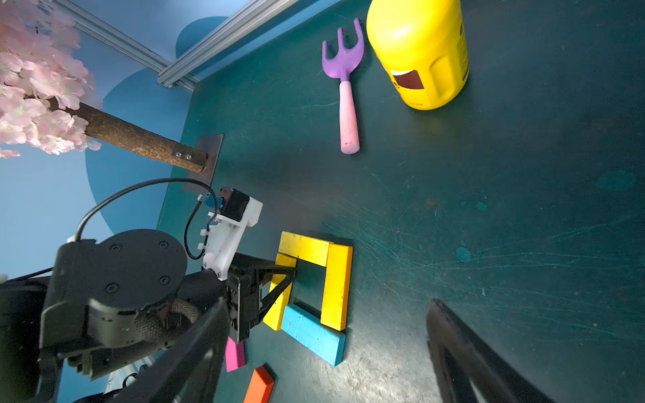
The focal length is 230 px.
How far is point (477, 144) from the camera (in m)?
0.23
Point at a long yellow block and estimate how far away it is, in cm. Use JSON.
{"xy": [301, 247], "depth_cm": 32.1}
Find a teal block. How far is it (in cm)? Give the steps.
Pixel: (321, 339)
Edges: (284, 312), (343, 353)
Apparent span = √((343 - 284)² + (353 - 312)²) = 72 px
Actual span ≈ 9.1 cm
Distance from the camera = focal length × actual span / apparent span = 230 × 9.1 / 72 = 29.1 cm
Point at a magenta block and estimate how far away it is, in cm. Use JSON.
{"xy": [236, 358], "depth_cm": 34.5}
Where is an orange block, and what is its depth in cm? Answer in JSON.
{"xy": [260, 387], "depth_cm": 30.6}
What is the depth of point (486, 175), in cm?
22.1
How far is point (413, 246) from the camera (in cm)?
24.5
